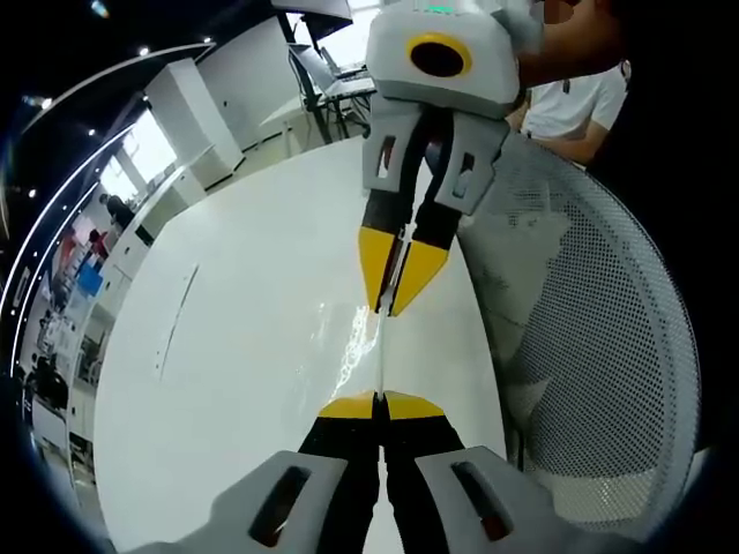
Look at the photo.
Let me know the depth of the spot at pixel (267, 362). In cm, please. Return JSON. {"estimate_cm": 29.3}
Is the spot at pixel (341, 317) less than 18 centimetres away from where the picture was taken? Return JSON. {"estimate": false}
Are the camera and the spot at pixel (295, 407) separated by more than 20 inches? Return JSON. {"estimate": false}
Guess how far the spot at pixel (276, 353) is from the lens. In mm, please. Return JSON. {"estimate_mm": 298}
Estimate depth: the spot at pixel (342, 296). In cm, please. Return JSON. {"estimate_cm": 32.8}
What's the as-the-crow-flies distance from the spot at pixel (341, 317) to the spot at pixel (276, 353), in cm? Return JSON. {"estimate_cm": 10.3}
